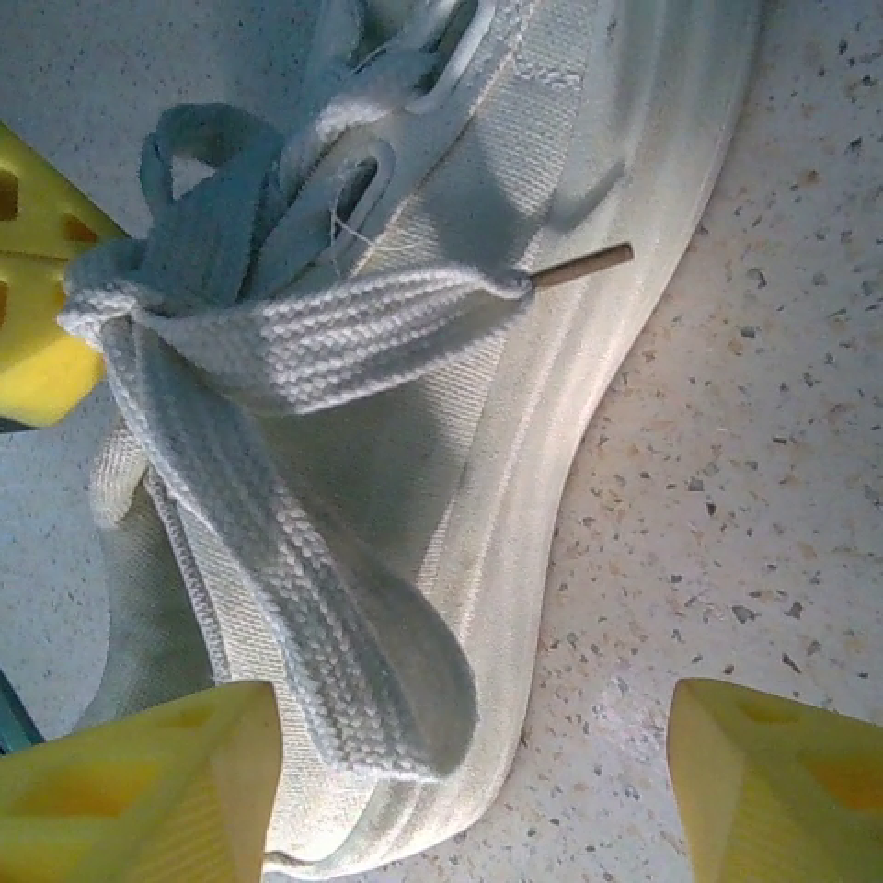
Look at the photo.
Must the jaws be moved left so they line up with the thin aglet at pixel x=580, y=269? (Y/N)
N
How far ahead of the fingertips, in the direction they point, is the thin aglet at pixel x=580, y=269? Give it in m.
About 0.054 metres.
Up or down relative to the camera picture to get the arm pointing at the thin aglet at pixel x=580, y=269?
Nudge it up.
